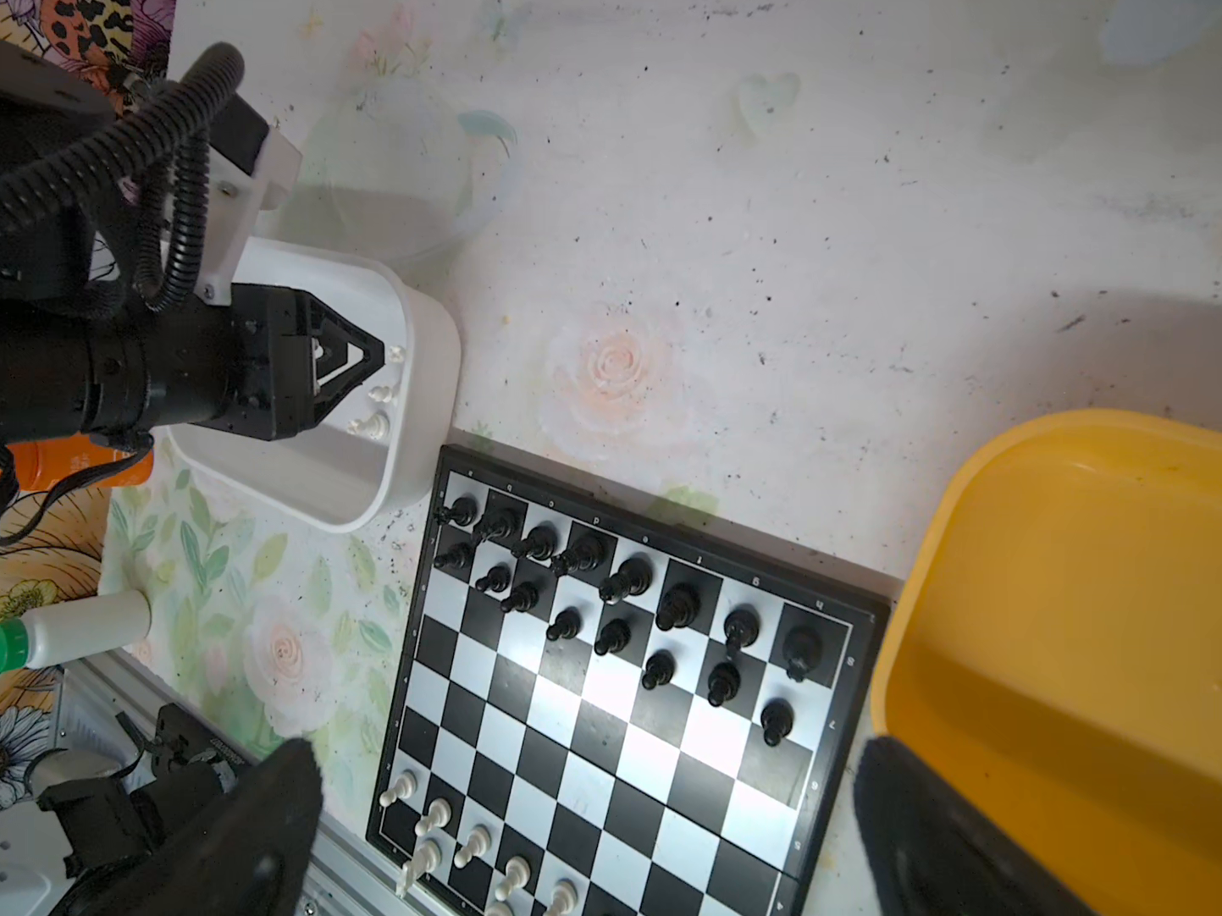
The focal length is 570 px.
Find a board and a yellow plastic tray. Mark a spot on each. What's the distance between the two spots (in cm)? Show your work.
Board: at (640, 790), depth ≈ 32.7 cm
Yellow plastic tray: at (1148, 663), depth ≈ 24.1 cm
Gap across the image ≈ 23.0 cm
Depth gap = 32.7 − 24.1 = 8.6 cm
Straight-line distance = √(gap across the image² + depth gap²) = √(23.0² + 8.6²) = 24.6 cm
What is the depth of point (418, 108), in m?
0.418
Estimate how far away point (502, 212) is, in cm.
38.6
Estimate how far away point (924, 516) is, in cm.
27.9
